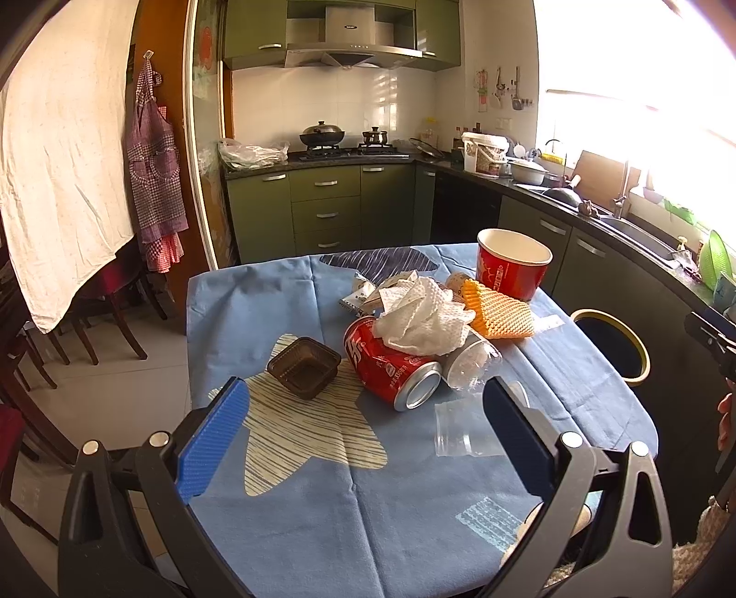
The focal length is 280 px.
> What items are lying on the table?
There is a red drink can, a brown plastic tray, a crumpled white tissue, a red paper tub, an orange foam net and some clear plastic cups.
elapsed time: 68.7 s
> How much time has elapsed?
The elapsed time is 68.7 s.
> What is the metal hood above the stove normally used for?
Drawing away cooking smoke and steam
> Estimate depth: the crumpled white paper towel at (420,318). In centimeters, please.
29.1cm.
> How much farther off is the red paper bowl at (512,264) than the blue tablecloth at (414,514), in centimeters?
17.5cm.
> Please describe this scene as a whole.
A table with a blue cloth stands in a kitchen with green cabinets, and used packaging and other rubbish are gathered on it. Two dark gripper jaws with blue pads reach in from the bottom of the view. Bright light comes in through a window on the right, above the sink and counter.
